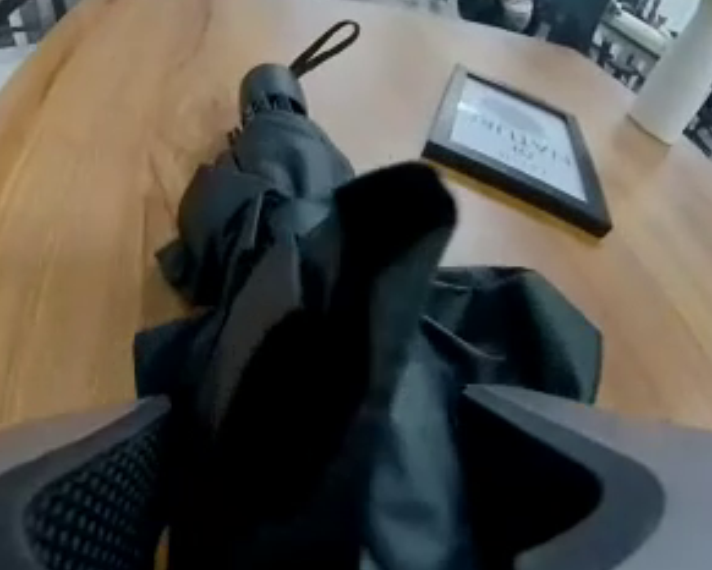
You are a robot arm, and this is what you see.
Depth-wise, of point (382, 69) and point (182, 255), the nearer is point (182, 255).
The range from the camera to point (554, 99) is 0.434 metres.
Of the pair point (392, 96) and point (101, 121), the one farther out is point (392, 96).
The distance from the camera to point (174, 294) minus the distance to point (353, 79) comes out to -0.163 metres.
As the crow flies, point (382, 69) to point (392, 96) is 0.062 metres.
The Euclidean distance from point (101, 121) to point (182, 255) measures 0.149 metres.
